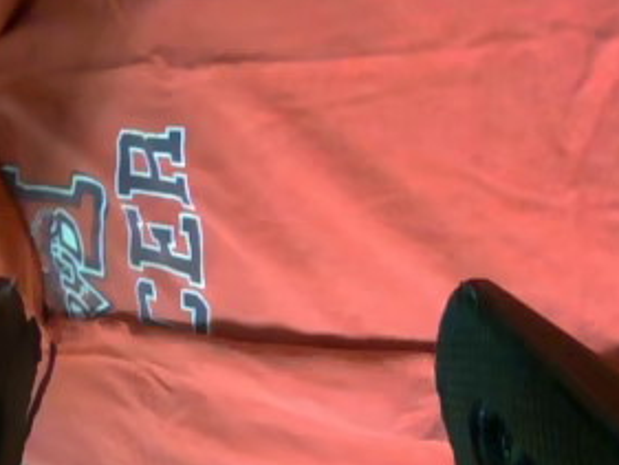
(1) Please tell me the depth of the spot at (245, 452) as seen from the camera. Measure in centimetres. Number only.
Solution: 34.5
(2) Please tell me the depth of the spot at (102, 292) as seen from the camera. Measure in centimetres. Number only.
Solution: 37.9
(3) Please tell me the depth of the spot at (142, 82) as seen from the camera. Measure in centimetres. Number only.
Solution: 32.6
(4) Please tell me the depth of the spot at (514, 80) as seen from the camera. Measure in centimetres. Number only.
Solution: 23.9
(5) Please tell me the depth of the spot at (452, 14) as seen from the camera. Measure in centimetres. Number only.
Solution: 24.4
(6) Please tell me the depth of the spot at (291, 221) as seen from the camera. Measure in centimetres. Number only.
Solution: 30.1
